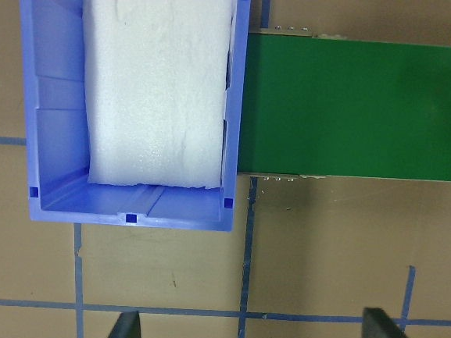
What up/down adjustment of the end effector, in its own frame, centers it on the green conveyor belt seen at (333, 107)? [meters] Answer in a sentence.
The TCP, moving up or down in the gripper frame to center on the green conveyor belt seen at (333, 107), needs to go 0.120 meters up.
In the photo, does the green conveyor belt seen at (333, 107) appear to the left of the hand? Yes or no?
No.
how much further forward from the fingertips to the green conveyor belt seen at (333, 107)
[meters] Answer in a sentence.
The along-axis distance from the fingertips to the green conveyor belt seen at (333, 107) works out to 0.258 meters.
